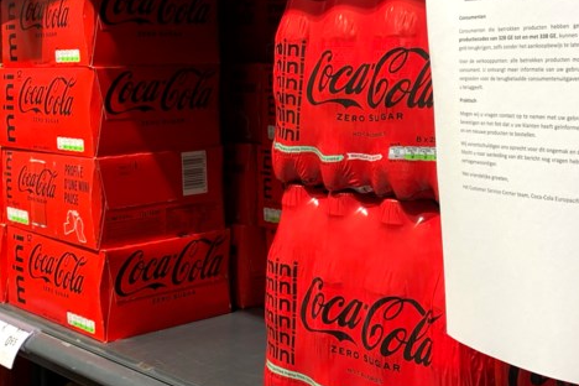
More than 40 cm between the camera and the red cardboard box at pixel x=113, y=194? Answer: Yes
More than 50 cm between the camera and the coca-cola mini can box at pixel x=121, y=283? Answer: Yes
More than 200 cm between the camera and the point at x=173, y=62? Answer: No
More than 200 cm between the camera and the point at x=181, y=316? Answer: No
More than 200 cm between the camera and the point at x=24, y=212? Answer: No
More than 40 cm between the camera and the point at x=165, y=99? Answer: Yes
